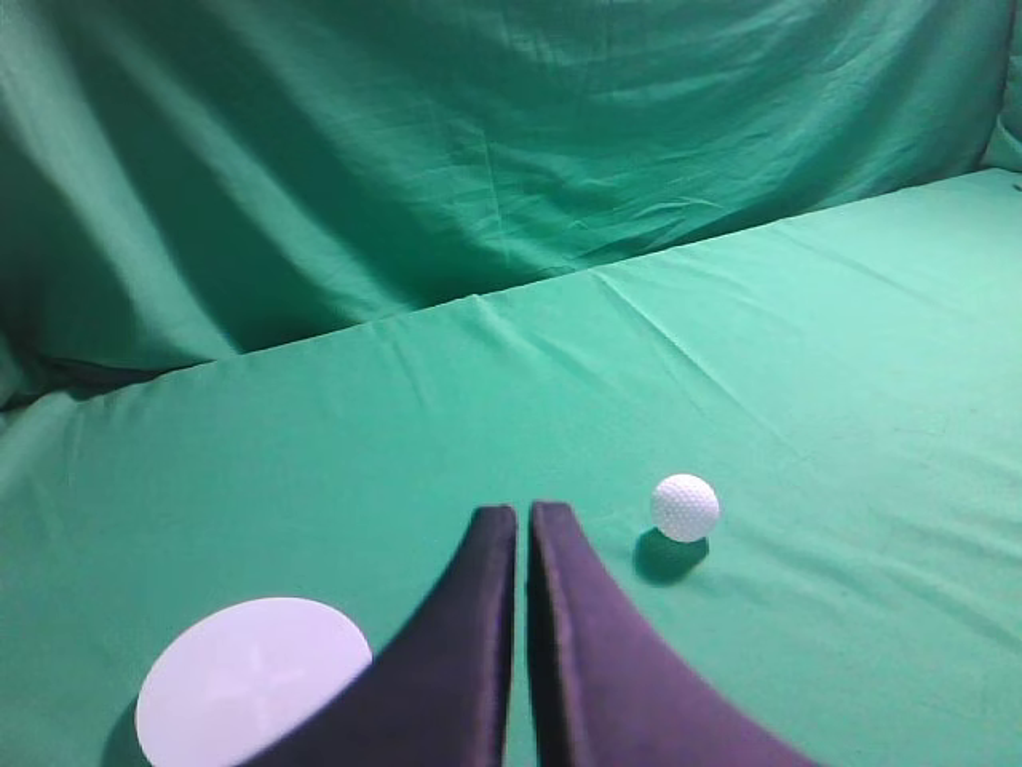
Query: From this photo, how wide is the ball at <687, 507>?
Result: About 3.9 centimeters across.
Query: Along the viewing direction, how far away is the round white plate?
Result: That's 42.6 centimeters.
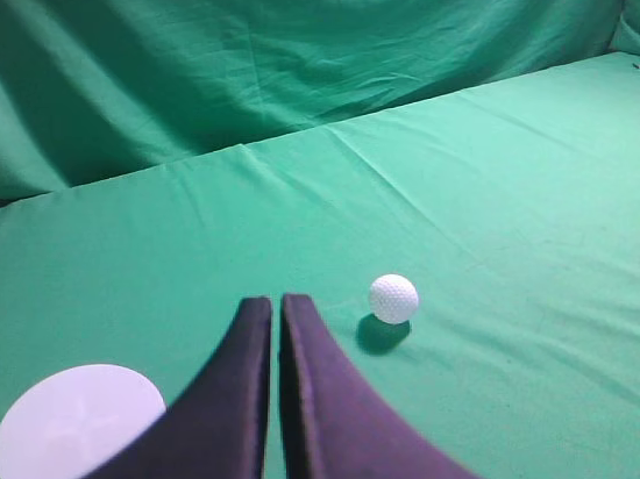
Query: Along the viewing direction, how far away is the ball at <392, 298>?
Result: That's 46.1 centimeters.
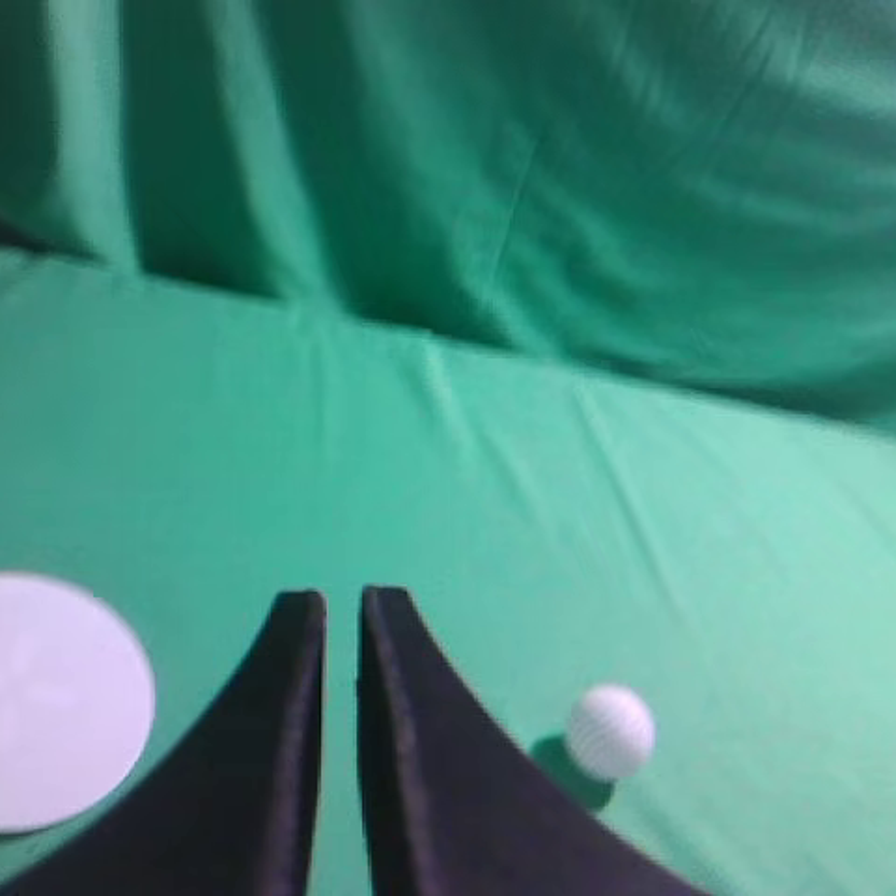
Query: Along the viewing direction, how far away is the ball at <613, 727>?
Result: That's 41.9 centimeters.
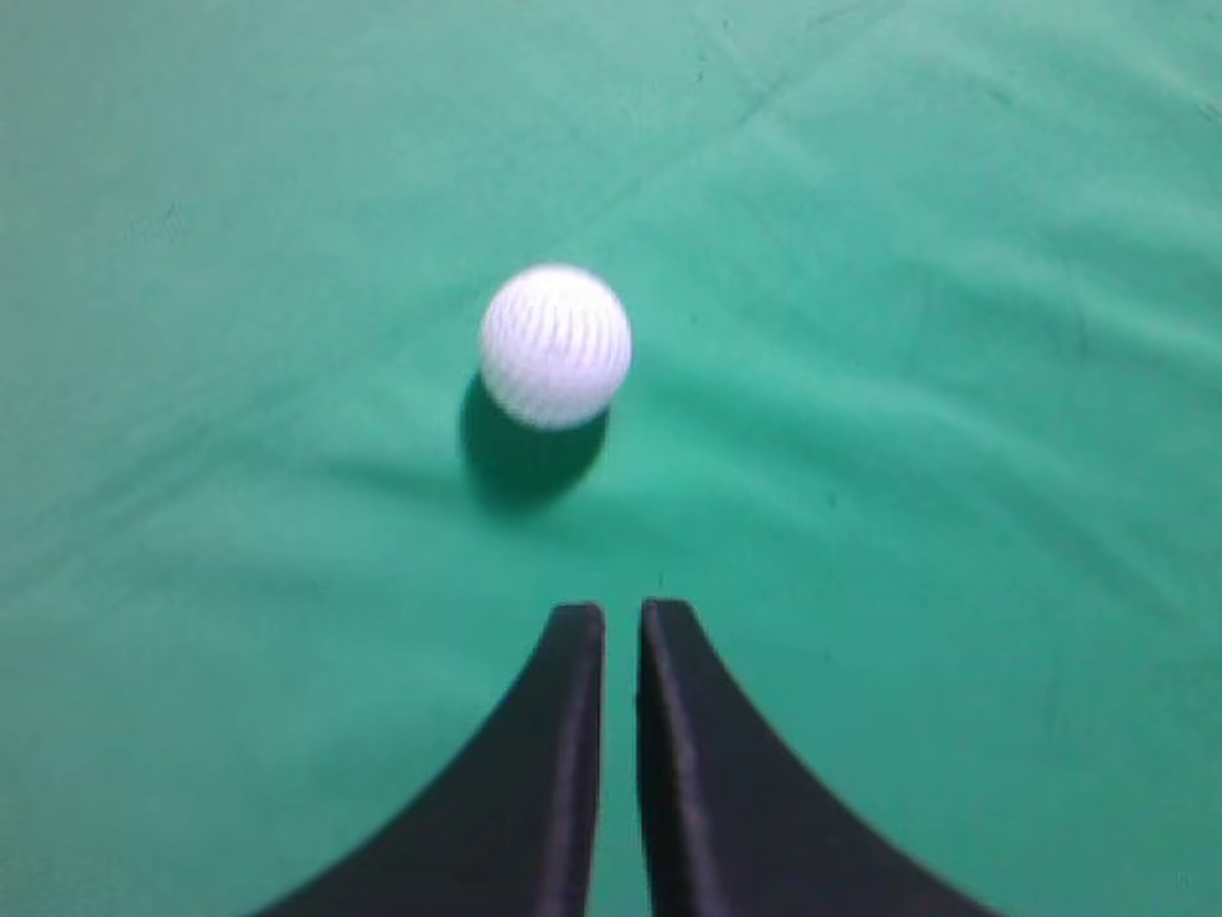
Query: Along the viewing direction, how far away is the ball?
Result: That's 22.9 centimeters.
